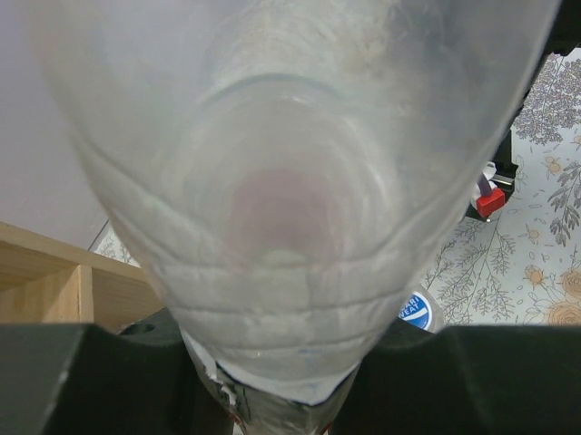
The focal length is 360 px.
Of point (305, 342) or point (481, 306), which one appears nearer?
point (305, 342)

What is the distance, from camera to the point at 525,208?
1.352 ft

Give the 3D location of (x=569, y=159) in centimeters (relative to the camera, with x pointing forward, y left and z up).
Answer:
(41.7, -34.0, 7.2)

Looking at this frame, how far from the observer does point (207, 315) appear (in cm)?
6.1

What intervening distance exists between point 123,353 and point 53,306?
0.30 meters

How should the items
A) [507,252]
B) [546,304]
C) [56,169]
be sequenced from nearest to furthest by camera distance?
[546,304]
[507,252]
[56,169]

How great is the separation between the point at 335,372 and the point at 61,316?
0.28 m

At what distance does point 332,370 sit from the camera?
0.06m

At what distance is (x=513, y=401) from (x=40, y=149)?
54.0 cm

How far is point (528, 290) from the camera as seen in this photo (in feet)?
1.26

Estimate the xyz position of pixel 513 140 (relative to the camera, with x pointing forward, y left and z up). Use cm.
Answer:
(44.3, -28.9, 10.0)

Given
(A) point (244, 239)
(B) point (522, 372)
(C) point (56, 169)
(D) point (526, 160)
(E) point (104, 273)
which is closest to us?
(B) point (522, 372)

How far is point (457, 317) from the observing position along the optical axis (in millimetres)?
393

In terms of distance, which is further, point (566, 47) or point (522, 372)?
point (566, 47)

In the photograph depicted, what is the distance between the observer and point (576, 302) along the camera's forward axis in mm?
368

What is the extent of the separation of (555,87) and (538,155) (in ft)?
0.33

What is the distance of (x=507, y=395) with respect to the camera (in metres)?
0.03

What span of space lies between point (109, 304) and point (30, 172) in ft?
0.67

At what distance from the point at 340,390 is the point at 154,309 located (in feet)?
1.49

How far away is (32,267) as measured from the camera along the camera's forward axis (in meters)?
0.27

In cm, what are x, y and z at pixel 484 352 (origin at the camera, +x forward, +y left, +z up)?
(3.4, -2.0, -1.3)

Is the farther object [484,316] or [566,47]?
[484,316]

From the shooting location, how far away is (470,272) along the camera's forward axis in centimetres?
40.5
